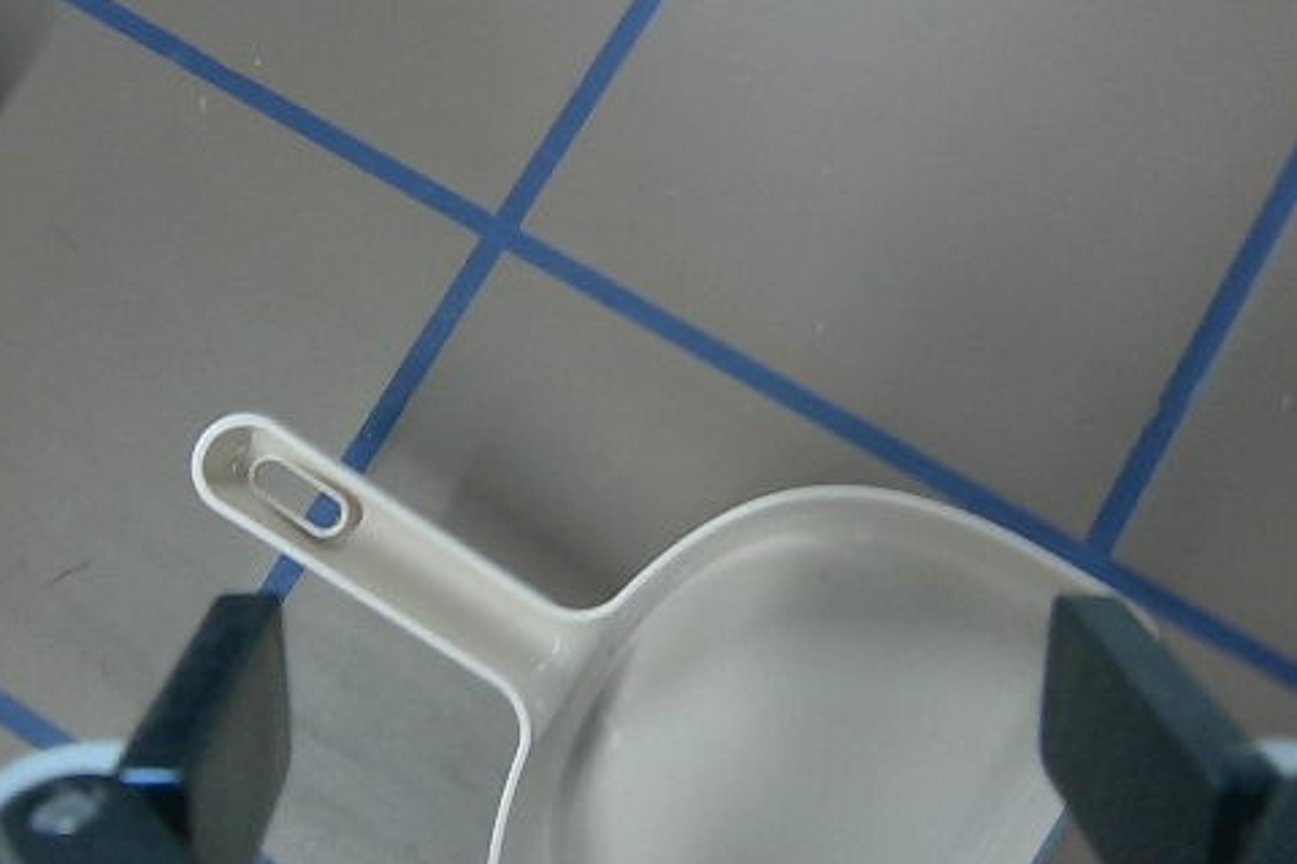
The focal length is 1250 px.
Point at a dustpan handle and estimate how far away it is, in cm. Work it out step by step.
Location: (261, 475)
Endpoints: (207, 433), (567, 679)
Span in the image = sqrt((567 - 207)**2 + (679 - 433)**2) = 436 px
True span ~ 14.9 cm
Depth = focal length * true span / span in the image = 1250 * 14.9 / 436 = 42.7 cm
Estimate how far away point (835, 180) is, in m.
0.472
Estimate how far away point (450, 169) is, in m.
0.480
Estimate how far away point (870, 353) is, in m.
0.455
